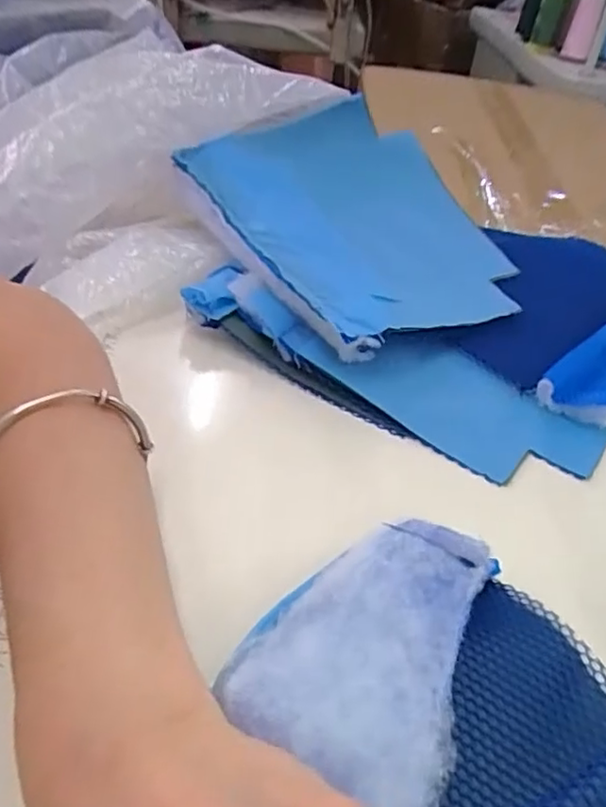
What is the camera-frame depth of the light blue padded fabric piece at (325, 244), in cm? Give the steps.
Opposite edges: (175, 155), (519, 309)
Physical span across the view ≈ 26.0 cm
Apparent span = √((519 − 175)² + (309 − 155)²) = 377 px
Focal length ≈ 630 px
Depth = focal length × physical span ÷ apparent span = 630 × 26.0 ÷ 377 = 43.4 cm
